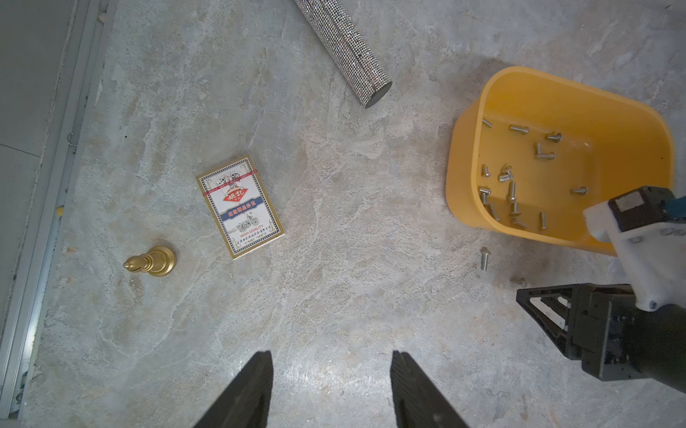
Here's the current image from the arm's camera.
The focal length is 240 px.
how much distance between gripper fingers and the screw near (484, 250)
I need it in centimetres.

27.3

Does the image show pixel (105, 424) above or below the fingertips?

below

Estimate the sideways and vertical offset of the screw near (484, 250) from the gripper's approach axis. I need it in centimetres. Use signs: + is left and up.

(-18.4, -7.6)

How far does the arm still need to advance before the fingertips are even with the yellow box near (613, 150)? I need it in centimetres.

26.0

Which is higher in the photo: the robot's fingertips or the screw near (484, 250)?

the screw near (484, 250)

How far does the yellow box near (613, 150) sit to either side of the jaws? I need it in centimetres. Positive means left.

-36.6

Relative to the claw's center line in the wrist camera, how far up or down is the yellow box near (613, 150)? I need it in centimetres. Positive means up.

+2.4

